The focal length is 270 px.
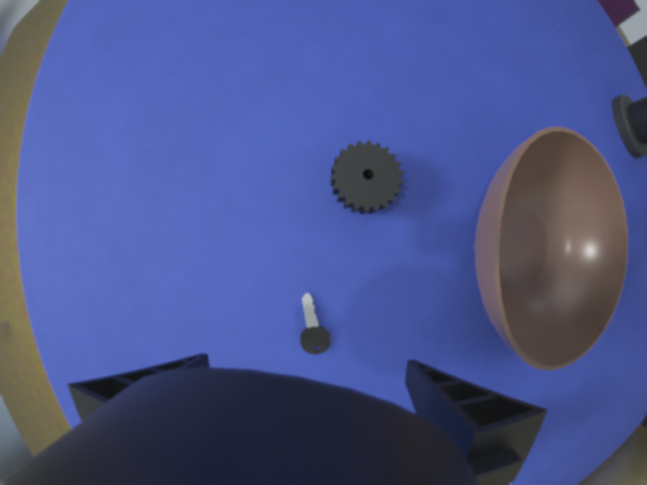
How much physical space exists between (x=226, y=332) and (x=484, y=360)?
0.661 ft

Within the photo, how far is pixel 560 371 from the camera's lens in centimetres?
17.5

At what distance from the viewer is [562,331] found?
5.38 inches

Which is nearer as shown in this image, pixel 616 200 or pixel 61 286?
pixel 616 200

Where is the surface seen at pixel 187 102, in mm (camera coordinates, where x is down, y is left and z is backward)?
(-110, 107, -172)

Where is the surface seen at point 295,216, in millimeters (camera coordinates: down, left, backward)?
(-17, 19, -174)

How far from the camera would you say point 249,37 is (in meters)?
0.171

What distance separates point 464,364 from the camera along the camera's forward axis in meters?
0.175

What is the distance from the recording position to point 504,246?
16.9cm

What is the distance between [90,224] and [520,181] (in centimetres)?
35.4

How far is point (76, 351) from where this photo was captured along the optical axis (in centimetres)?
17.7

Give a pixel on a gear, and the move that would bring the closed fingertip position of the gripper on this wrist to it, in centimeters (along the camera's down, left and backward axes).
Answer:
[360, 187], offset (-8.2, -2.9, -5.5)

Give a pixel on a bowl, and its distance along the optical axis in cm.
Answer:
[551, 248], 16.8 cm

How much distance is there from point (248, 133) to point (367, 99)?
3.47 inches

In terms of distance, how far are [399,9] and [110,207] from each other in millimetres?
307

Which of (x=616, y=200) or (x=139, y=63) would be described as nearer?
(x=616, y=200)

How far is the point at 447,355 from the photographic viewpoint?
0.574 feet

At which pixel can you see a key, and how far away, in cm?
(312, 330), 17.2 cm

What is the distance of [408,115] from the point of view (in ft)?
0.564
